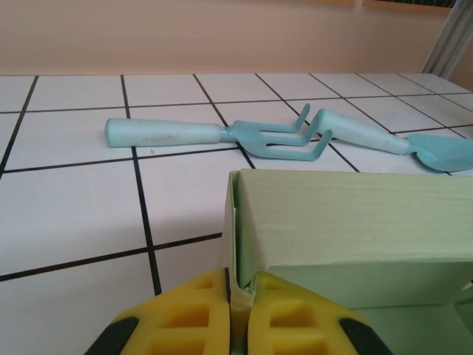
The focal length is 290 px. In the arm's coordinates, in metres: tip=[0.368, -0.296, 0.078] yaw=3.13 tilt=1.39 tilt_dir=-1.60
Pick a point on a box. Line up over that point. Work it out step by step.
Box: at (355, 222)
Going straight down, the gripper lands at: (239, 285)
Offset right in the picture ≈ 0.029 m
Offset up in the picture ≈ 0.005 m
Picture right, in the arm's axes = (cos(yaw), sin(yaw)) = (cos(3.13), sin(3.13)) = (-1.000, 0.012)
Picture up, in the arm's axes = (-sin(yaw), cos(yaw)) = (-0.012, -1.000)
Move = offset right × picture right + offset up × picture up = 0.029 × (-1.000, 0.012) + 0.005 × (-0.012, -1.000) = (-0.029, -0.005) m
Target = tip + move = (0.368, -0.296) + (-0.029, -0.005) = (0.339, -0.301) m
Distance to move = √((-0.029)² + (-0.005)²) = 0.029 m
Already lined up (within 0.02 m)? 0.029 ≥ 0.02, so no
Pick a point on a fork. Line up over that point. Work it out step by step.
Fork: at (214, 134)
Going straight down, the gripper lands at: (239, 285)
Offset right in the picture ≈ -0.016 m
Offset up in the picture ≈ 0.191 m
Picture right, in the arm's axes = (cos(yaw), sin(yaw)) = (cos(3.13), sin(3.13)) = (-1.000, 0.012)
Picture up, in the arm's axes = (-sin(yaw), cos(yaw)) = (-0.012, -1.000)
Move = offset right × picture right + offset up × picture up = -0.016 × (-1.000, 0.012) + 0.191 × (-0.012, -1.000) = (0.014, -0.191) m
Target = tip + move = (0.368, -0.296) + (0.014, -0.191) = (0.382, -0.487) m
Distance to move = √(0.014² + (-0.191)²) = 0.192 m
Already lined up (within 0.02 m)? 0.192 ≥ 0.02, so no
